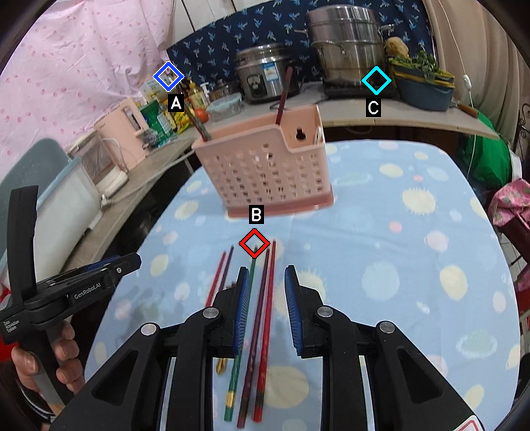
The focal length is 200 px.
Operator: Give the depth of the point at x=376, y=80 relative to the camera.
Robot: approx. 52 cm
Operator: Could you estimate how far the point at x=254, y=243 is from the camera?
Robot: approx. 31 cm
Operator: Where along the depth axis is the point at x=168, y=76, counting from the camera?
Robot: approx. 92 cm
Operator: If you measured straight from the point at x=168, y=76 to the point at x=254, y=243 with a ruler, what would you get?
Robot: approx. 127 cm
